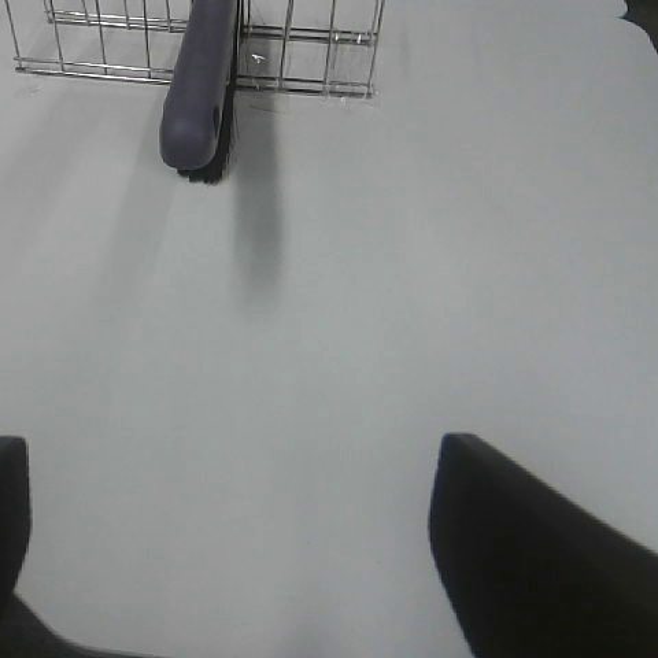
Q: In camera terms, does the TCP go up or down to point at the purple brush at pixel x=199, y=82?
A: Move up in the image.
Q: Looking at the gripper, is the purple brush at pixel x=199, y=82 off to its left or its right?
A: I'd say left.
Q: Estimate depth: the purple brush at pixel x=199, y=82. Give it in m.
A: Somewhere near 0.347 m.
